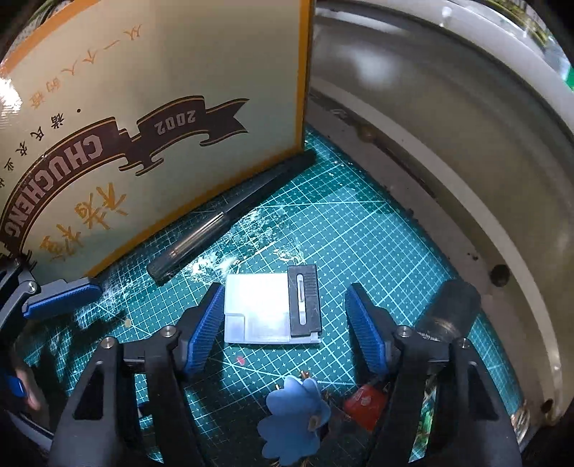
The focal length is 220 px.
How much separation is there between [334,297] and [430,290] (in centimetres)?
6.3

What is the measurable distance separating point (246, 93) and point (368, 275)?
0.14 m

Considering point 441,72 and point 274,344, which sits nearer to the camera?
point 274,344

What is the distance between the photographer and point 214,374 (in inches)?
3.76

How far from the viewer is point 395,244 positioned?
5.01 inches

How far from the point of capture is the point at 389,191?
0.15 meters

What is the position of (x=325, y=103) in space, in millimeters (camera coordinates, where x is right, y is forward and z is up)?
(44, 209, 138)

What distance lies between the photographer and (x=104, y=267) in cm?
12.8

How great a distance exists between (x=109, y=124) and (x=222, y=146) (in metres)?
0.08

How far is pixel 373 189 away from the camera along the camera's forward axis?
0.15m

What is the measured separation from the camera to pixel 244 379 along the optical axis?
9.4 cm

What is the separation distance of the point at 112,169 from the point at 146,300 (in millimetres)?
83

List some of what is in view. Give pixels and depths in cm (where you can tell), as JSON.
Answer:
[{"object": "green cutting mat", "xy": [358, 230], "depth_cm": 13.3}, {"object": "small flat case", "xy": [265, 305], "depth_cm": 10.9}, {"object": "black cylinder", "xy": [448, 308]}]

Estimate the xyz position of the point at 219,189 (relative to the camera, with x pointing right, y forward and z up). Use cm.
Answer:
(-5.3, 16.9, 3.3)

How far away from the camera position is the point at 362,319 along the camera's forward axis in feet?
0.29

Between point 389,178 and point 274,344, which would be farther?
point 389,178

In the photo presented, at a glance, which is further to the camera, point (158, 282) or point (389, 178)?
point (389, 178)

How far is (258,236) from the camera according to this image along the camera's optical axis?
13.3cm
